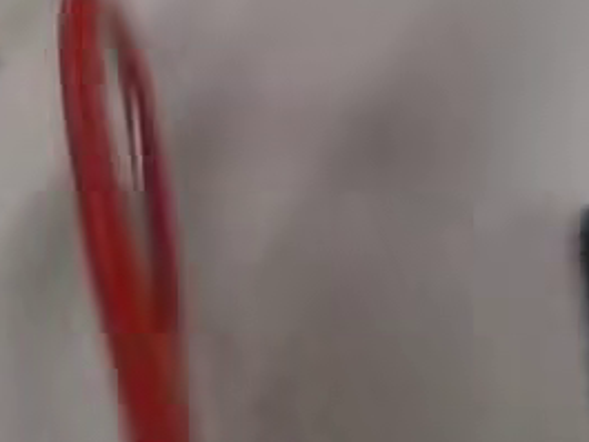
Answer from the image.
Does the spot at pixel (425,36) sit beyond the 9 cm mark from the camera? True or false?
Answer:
true
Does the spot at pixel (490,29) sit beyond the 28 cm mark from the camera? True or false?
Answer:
false
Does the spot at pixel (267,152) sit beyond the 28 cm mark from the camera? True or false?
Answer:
false
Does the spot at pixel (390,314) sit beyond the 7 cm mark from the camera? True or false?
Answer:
true
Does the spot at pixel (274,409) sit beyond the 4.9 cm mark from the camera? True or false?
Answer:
true
